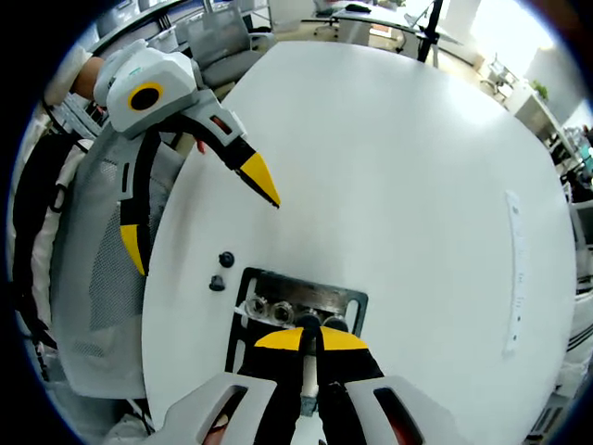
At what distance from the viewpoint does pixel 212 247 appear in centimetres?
22.4

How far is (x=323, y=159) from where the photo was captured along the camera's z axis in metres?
0.247

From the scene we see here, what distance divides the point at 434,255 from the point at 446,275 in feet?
0.107

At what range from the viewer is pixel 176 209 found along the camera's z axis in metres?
0.240

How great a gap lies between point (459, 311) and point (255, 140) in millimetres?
375

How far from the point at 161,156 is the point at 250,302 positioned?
0.274m

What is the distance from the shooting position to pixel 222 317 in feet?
0.662

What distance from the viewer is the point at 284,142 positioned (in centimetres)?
25.7

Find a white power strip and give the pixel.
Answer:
(514,279)

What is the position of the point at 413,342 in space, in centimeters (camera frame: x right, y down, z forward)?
(12.7, 12.6, 18.4)

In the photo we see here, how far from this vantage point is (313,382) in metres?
0.155

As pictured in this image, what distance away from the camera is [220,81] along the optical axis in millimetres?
899

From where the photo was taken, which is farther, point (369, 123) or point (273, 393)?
point (369, 123)

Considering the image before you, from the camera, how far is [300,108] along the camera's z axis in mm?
276

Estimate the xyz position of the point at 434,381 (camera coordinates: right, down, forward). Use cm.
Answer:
(16.8, 19.3, 16.5)

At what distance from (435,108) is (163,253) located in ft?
1.834

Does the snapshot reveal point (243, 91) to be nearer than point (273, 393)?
No

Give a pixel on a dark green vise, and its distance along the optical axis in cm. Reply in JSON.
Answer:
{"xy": [352, 300], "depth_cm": 20.0}

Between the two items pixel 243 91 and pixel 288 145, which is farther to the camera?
pixel 243 91
